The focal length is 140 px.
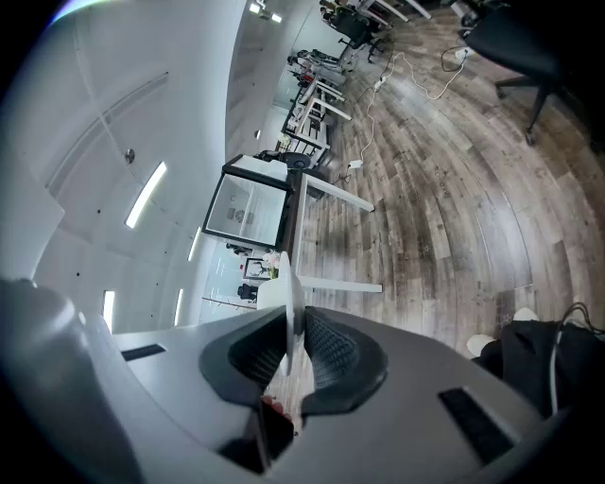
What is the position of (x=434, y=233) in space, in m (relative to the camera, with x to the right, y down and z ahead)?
(0.812, -0.030, 0.681)

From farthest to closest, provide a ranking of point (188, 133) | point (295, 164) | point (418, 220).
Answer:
1. point (188, 133)
2. point (295, 164)
3. point (418, 220)

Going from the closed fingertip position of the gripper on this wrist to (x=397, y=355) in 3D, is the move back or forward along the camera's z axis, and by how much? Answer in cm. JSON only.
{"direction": "back", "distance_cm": 6.2}

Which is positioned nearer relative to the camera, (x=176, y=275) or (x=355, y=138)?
(x=355, y=138)

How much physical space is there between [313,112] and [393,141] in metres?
2.923

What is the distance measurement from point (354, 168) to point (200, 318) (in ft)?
19.101

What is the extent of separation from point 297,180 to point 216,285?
4.922m

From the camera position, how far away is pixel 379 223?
3.693 ft

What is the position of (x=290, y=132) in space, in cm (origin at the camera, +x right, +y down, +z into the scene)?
(-20.4, -214.4, 249.3)

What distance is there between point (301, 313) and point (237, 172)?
0.942 metres

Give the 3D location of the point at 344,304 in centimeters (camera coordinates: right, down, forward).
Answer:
(42.6, 64.2, 128.4)

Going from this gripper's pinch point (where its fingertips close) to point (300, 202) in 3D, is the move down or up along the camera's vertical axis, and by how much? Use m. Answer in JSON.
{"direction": "up", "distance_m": 0.275}

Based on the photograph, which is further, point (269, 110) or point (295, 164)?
point (269, 110)

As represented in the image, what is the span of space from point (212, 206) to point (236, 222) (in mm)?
250

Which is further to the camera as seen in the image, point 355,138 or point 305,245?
point 305,245

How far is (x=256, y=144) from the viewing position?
3745mm

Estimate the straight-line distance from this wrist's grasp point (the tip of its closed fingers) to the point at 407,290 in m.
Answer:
0.992

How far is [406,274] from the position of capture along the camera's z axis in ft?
2.645

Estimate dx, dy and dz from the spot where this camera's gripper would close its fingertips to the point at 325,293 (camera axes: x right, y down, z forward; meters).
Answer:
(0.306, 0.604, 1.532)

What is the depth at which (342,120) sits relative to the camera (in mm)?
2237

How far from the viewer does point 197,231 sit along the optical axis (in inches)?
167.02

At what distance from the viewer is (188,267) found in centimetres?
400.4

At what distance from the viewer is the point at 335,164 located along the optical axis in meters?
2.181

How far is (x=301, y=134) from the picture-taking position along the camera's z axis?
2390 mm

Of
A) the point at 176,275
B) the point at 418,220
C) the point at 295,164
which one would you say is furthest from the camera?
the point at 176,275

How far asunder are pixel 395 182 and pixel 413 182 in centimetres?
17.6

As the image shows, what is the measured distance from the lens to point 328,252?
5.902 ft
